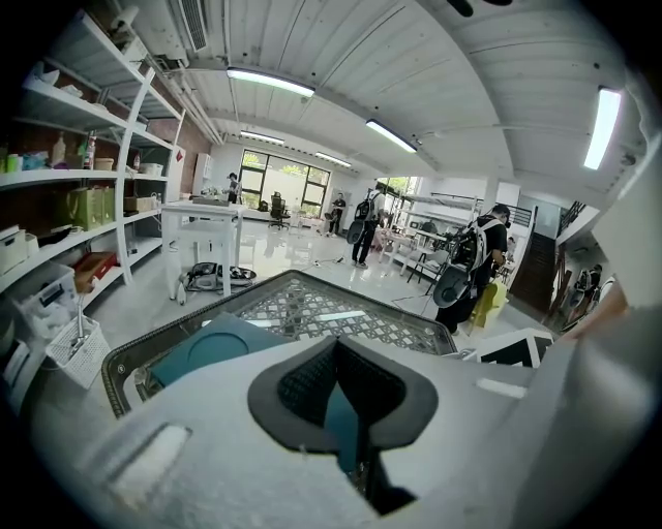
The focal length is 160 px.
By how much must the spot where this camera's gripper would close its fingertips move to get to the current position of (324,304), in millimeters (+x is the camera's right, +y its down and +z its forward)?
(-34, 82, 364)

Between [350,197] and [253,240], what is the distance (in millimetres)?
3616

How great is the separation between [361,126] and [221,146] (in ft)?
14.55

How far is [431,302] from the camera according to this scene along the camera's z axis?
7.222ft

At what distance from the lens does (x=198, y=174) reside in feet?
10.51

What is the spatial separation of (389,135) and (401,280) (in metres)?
2.67

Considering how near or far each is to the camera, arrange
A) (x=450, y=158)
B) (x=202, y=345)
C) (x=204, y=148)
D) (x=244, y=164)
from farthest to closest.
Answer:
(x=244, y=164)
(x=204, y=148)
(x=450, y=158)
(x=202, y=345)

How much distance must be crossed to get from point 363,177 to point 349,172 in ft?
1.90

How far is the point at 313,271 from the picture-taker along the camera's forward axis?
233.1 cm

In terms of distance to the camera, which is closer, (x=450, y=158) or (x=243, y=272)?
(x=243, y=272)

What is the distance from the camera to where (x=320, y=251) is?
11.084ft

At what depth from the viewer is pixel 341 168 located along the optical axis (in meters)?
5.26

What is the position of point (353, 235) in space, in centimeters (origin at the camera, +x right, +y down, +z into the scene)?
(38.8, -48.5, 290.9)

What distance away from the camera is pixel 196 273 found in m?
1.28

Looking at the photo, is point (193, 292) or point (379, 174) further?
point (379, 174)

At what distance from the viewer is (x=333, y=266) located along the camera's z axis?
106.89 inches

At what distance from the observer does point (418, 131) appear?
224.7 cm

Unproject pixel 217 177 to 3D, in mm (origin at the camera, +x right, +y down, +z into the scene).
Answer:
(-3805, -2775, 4140)

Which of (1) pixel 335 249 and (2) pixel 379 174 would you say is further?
(2) pixel 379 174

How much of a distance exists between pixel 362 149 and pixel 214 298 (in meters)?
4.70

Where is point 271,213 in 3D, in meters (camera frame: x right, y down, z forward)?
(-1.920, -1.493, 4.629)

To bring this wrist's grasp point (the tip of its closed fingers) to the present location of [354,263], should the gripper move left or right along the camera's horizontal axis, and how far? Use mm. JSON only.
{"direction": "right", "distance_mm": 427}

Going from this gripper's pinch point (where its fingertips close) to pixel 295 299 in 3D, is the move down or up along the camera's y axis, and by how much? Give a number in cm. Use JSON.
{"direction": "down", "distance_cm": 6.4}

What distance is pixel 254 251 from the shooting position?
254.3cm

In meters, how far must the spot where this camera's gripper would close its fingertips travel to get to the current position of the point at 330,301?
0.40

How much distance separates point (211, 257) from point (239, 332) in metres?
2.38

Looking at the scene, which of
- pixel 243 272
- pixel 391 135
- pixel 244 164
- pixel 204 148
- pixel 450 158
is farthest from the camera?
pixel 244 164
